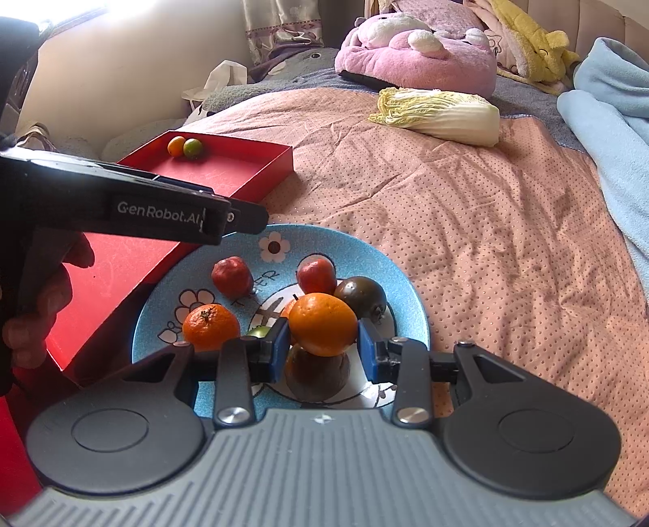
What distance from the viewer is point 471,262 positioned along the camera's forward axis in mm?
239

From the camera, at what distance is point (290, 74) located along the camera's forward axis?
3.733 ft

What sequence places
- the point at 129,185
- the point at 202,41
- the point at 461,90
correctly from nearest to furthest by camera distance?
the point at 129,185, the point at 461,90, the point at 202,41

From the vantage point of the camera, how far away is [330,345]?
13.0 cm

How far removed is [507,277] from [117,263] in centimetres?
36.5

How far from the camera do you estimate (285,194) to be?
33.1 cm

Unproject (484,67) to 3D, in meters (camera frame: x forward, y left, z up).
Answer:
(0.439, -0.308, 0.359)

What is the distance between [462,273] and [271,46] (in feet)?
5.217

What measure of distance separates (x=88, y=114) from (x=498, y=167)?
1377mm

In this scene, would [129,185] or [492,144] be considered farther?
[492,144]

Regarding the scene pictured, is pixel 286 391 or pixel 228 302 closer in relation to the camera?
pixel 286 391

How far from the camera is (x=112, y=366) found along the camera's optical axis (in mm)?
181

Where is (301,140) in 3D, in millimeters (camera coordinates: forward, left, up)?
(413, 31, 163)

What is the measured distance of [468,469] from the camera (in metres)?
0.038

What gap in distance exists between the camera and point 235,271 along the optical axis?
223mm

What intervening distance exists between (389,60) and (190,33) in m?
1.158

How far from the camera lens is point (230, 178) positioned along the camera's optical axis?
0.355 meters

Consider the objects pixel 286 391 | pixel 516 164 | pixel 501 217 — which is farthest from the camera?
pixel 516 164

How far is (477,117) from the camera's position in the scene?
350 mm

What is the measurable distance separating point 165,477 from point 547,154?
0.486 meters

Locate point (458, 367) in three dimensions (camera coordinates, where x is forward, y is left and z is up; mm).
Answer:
(79, -40, -33)

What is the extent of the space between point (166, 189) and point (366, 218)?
21.2 centimetres
